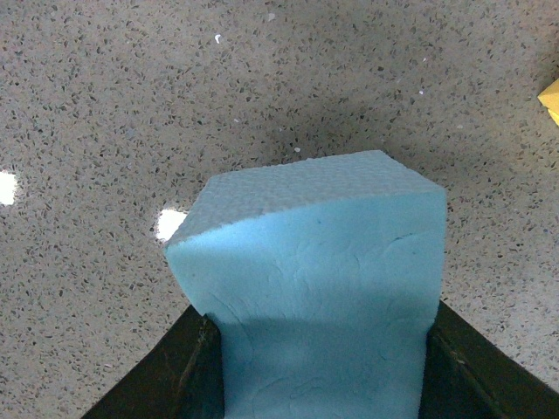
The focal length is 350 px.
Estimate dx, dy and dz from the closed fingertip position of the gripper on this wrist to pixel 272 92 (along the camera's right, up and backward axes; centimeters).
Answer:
(-1.4, 8.4, -8.5)

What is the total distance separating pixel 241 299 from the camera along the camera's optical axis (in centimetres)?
7.5

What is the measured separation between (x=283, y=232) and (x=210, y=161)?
0.131 meters

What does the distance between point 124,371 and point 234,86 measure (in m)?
0.180

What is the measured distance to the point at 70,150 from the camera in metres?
0.187

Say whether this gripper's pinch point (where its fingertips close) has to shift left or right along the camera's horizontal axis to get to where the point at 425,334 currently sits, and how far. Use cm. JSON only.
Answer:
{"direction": "right", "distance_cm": 2.1}

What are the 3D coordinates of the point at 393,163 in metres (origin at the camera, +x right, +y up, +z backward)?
(0.030, 0.013, -0.090)

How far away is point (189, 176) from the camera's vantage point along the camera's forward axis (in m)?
0.193

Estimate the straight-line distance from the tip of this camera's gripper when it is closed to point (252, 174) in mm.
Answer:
35

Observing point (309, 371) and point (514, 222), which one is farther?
point (514, 222)

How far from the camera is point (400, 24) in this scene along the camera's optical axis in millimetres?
183

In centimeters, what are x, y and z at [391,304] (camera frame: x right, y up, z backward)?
(2.4, -1.9, -7.5)

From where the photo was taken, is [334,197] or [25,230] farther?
[25,230]

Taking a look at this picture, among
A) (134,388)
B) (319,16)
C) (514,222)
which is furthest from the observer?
(514,222)

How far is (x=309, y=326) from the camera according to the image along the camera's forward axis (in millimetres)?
76

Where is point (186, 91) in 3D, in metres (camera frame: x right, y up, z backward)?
(-0.049, 0.066, -0.185)

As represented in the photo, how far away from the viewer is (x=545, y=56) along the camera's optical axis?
187mm

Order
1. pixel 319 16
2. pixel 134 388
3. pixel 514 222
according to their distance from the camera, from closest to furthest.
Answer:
1. pixel 134 388
2. pixel 319 16
3. pixel 514 222

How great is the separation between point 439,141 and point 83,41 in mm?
197

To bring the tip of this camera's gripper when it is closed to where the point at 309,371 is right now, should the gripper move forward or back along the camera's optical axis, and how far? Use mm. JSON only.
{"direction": "back", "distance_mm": 24}

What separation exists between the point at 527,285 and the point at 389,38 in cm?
16.8

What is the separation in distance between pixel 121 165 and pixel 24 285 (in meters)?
0.091

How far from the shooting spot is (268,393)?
7.9 cm

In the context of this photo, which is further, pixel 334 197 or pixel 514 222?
pixel 514 222

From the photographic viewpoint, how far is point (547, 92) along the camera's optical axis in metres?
0.186

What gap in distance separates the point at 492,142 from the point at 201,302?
0.627ft

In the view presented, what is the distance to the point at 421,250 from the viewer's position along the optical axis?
0.073 metres
